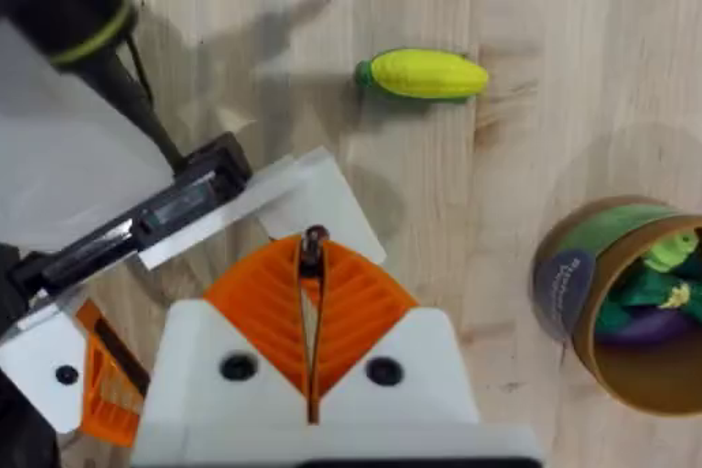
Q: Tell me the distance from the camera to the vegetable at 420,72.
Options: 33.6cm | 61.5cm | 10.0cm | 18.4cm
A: 33.6cm
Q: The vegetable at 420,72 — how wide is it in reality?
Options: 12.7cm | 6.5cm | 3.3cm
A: 3.3cm
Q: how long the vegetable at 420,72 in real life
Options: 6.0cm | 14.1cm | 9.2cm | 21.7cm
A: 9.2cm
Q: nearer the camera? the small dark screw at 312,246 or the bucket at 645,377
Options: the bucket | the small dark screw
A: the small dark screw
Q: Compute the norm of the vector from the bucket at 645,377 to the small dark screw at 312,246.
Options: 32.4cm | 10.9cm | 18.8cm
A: 32.4cm
